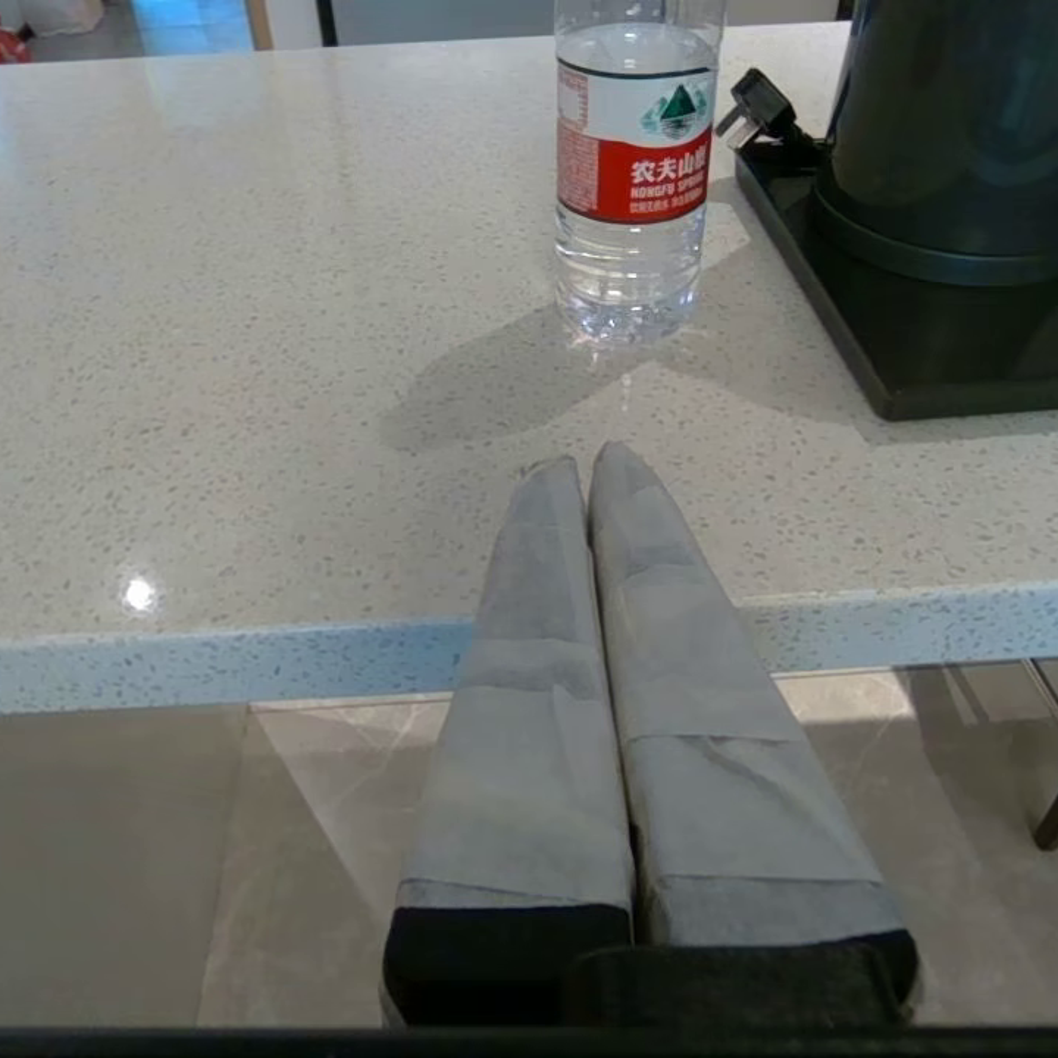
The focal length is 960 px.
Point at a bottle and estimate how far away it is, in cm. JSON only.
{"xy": [635, 46], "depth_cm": 34.7}
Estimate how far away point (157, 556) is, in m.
0.35
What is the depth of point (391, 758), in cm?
131.3
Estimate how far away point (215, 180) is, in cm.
58.7
